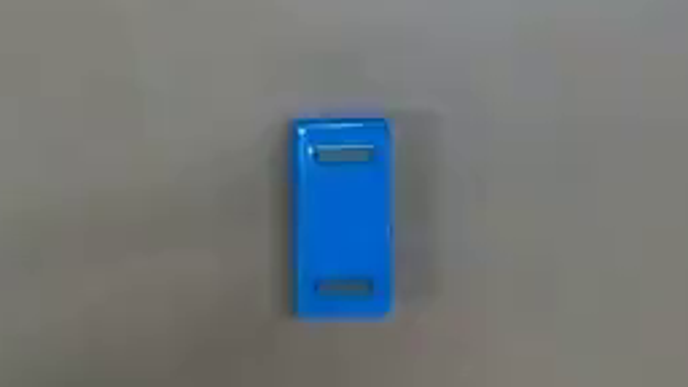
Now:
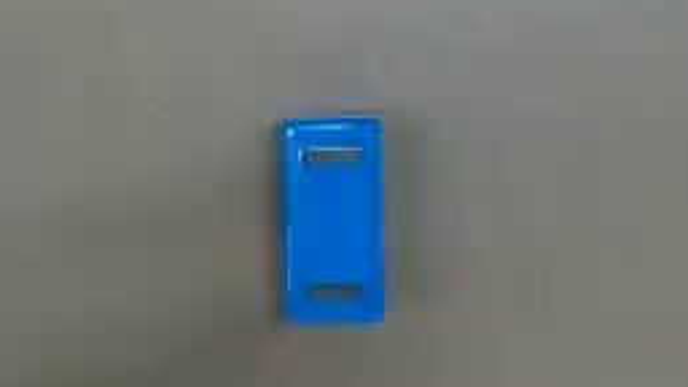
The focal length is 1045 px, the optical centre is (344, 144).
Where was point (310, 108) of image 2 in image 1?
[321, 108]
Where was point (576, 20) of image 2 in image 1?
[582, 24]
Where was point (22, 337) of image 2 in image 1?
[38, 331]
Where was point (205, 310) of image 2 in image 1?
[217, 306]
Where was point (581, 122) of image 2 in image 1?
[587, 124]
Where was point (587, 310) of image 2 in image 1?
[591, 308]
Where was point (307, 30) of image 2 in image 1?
[319, 33]
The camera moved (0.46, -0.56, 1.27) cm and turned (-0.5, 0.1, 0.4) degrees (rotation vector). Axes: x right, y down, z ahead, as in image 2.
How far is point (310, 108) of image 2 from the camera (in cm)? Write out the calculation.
Same point in image 1: (321, 108)
Lens distortion: small
Corrected for the turn = (321, 108) rotated by (0.5, -0.1, -0.4) degrees = (319, 99)
Disparity in x = 319 - 310 = 9 px, too small to triangulate
Estimated depth ≈ 56.9 cm
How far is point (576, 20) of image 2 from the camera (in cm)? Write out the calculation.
Same point in image 1: (582, 24)
Lens distortion: small
Corrected for the turn = (582, 24) rotated by (0.5, -0.1, -0.4) degrees = (579, 13)
Disparity in y = 13 - 20 = -7 px, too small to triangulate
Estimated depth ≈ 56.1 cm
